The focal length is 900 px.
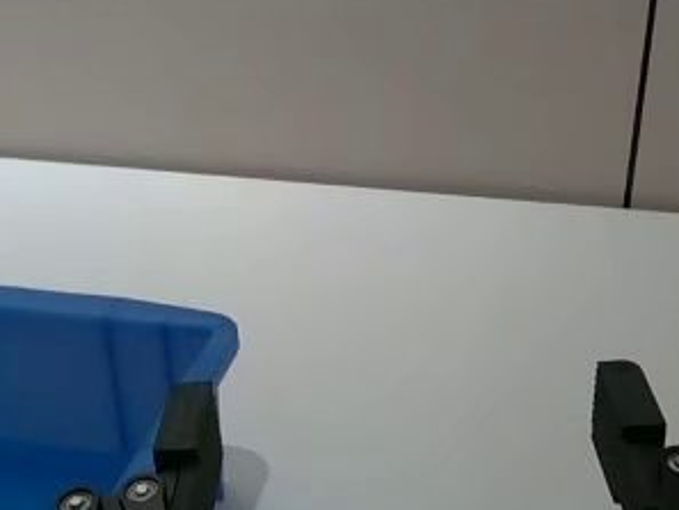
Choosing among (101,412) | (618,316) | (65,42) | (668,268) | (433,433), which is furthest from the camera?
(65,42)

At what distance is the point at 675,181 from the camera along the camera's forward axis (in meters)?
0.554

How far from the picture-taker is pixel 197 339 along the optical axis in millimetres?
343

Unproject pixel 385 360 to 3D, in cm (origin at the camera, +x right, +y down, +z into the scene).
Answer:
(2.2, 5.0, 44.0)

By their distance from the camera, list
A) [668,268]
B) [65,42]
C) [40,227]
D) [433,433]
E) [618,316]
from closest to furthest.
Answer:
[433,433] < [618,316] < [668,268] < [40,227] < [65,42]

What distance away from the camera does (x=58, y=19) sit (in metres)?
0.588

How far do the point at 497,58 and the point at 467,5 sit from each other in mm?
37

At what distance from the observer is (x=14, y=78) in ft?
2.028

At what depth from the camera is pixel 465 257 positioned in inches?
20.39

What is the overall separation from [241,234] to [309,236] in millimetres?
42

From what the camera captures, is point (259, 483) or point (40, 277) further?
point (40, 277)

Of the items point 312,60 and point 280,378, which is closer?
point 280,378

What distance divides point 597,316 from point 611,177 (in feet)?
0.434

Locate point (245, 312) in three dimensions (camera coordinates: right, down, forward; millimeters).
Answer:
(-48, 29, 477)

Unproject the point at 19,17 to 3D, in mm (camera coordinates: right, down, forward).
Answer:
(-212, -158, 593)

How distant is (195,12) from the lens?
1.862 feet

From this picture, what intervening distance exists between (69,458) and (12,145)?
13.09 inches

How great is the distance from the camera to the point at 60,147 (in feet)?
2.093

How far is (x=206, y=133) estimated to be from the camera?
2.002ft

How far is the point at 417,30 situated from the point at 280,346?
0.218 metres

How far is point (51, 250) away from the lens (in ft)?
1.747

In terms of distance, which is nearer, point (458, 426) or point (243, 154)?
point (458, 426)

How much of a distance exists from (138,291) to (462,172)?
0.725 ft
